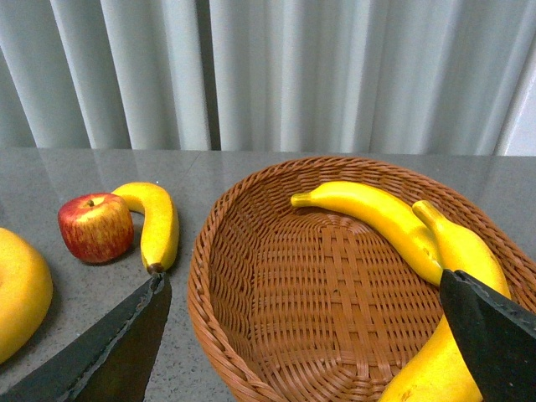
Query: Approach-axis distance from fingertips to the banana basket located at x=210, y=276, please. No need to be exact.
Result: Roughly 11 cm ahead of the tips.
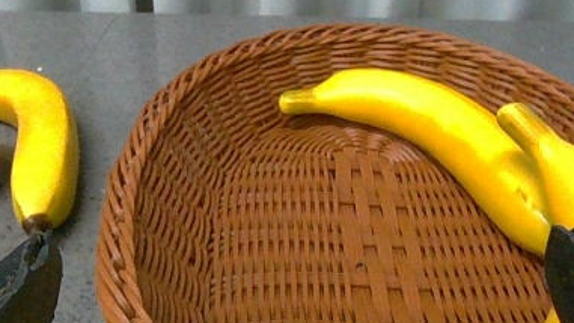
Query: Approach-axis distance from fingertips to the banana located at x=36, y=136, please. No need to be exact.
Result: Roughly 23 cm ahead of the tips.
